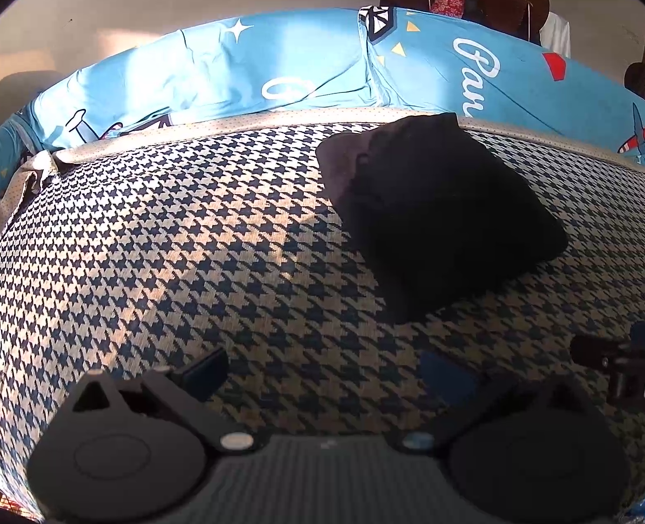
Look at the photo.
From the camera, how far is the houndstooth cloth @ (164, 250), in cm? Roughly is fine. roughly 27 cm
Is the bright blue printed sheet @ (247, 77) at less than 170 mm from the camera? nope
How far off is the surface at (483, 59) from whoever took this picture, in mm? roughly 356 mm
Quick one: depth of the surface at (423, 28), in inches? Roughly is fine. roughly 14 in
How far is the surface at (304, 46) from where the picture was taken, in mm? roughly 367 mm
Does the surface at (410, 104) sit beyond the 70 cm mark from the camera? nope
